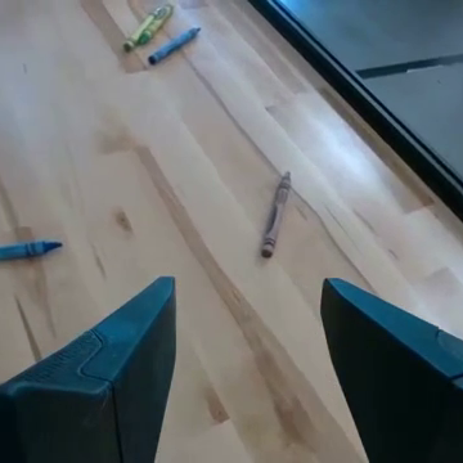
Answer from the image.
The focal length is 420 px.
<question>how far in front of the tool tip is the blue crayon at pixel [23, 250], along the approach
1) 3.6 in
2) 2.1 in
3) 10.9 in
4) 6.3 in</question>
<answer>4</answer>
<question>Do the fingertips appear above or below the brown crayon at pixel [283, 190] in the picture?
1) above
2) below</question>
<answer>2</answer>
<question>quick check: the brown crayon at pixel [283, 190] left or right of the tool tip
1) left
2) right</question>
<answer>2</answer>
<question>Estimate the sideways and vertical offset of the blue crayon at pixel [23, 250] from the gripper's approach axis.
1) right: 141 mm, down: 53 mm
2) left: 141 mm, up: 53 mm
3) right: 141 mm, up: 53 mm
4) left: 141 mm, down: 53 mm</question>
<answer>4</answer>
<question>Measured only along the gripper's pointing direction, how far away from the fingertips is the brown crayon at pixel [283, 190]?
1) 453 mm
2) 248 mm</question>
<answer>2</answer>
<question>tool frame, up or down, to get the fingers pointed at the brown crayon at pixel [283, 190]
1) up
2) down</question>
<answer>2</answer>
